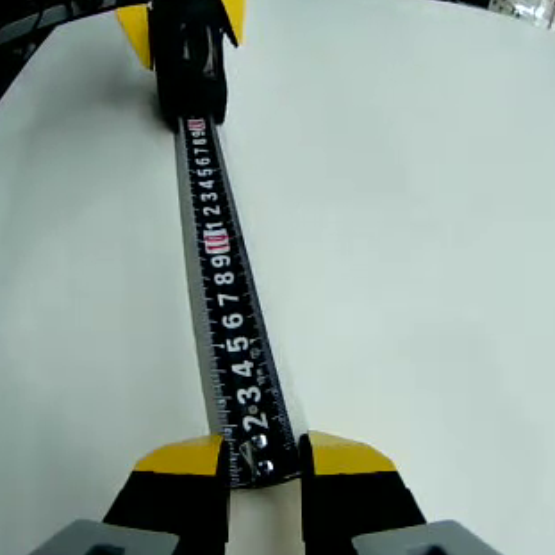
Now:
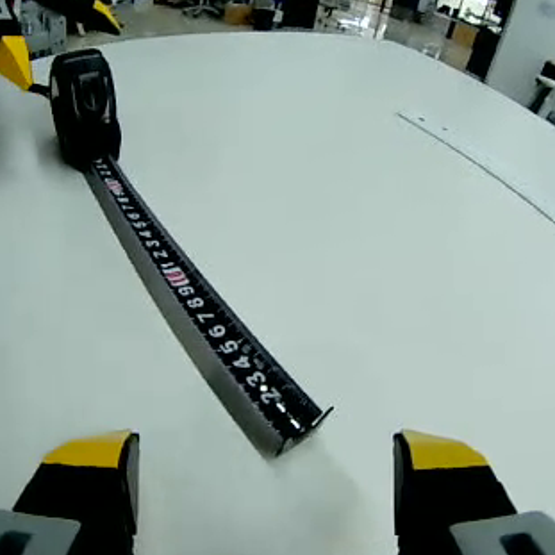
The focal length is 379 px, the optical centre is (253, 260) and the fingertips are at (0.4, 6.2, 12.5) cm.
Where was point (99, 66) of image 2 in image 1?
[201, 13]
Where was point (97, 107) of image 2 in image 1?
[193, 58]
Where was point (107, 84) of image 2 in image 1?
[211, 34]
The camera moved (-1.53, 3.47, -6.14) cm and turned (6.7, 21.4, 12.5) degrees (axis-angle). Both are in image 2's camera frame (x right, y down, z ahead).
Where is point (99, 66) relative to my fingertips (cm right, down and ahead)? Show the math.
Match in image 1: (201, 13)
Lens distortion: too large to triangulate
Depth by eye ~ 24.3 cm
Right of the camera ~ -11.7 cm
Down from the camera ~ -14.7 cm
Offset = (right, down, depth) - fingertips = (-11.7, -14.7, 24.3) - (0.4, 6.2, 12.5) = (-12.1, -20.9, 11.8) cm
Would the fingertips close on that exact spot? no
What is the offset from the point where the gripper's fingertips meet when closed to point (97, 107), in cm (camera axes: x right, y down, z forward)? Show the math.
Match in image 1: (193, 58)
Lens distortion: too large to triangulate
Depth by eye ~ 25.1 cm
Right of the camera ~ -11.7 cm
Down from the camera ~ -11.5 cm
Offset = (right, down, depth) - fingertips = (-11.7, -11.5, 25.1) - (0.4, 6.2, 12.5) = (-12.1, -17.7, 12.6) cm
Would the fingertips close on that exact spot? no
